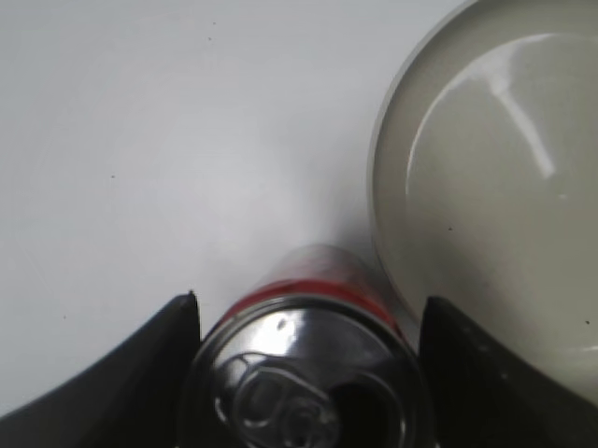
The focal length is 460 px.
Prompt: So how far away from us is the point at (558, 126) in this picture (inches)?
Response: About 8.4 inches from the camera.

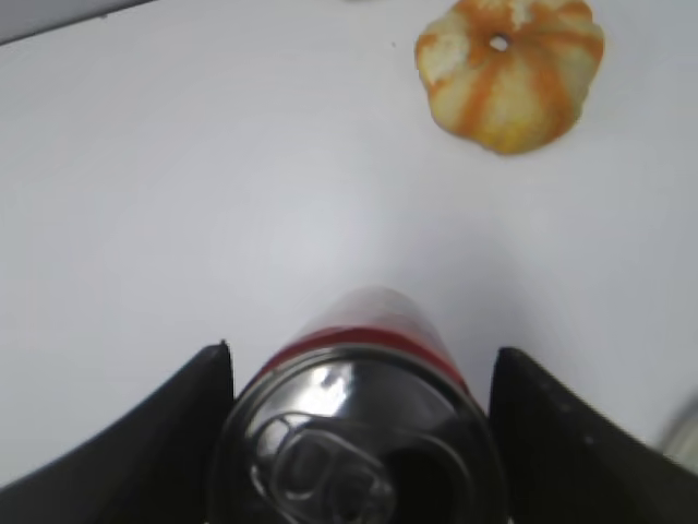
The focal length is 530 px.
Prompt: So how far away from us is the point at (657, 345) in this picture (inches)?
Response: About 11.7 inches from the camera.

